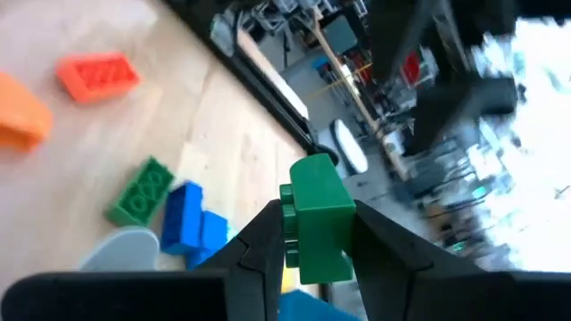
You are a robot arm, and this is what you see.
the green brick at (134, 209) real width: 3.2cm
lens-to-green brick at (134, 209) distance: 23.8cm
the blue brick at (181, 240) measured width: 3.4cm
the blue brick at (181, 240) depth value: 25.4cm
